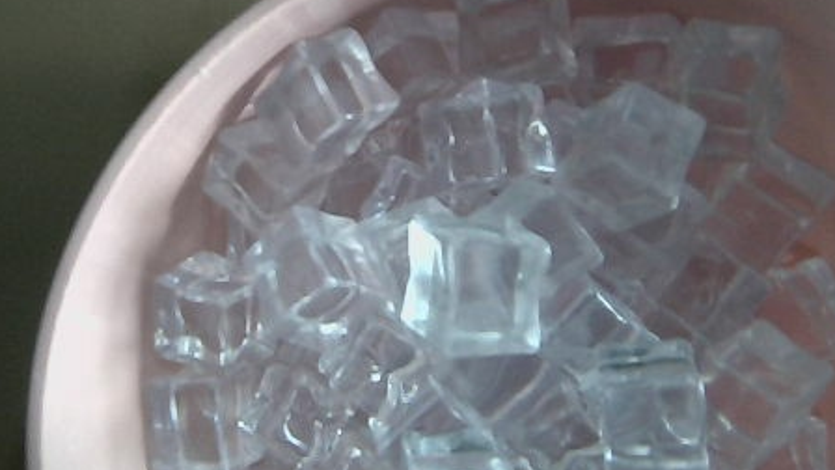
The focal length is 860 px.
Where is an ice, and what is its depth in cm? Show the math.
Position in the image: (623, 172)
Edges: (602, 220), (659, 95)
Size in the image = √((659 − 602)² + (220 − 95)²) = 137 px
True size ≈ 3.0 cm
Depth = focal length × true size / size in the image = 860 × 3.0 / 137 = 18.8 cm
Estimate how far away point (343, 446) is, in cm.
20.4
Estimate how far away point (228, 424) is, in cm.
20.5
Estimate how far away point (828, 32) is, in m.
0.171
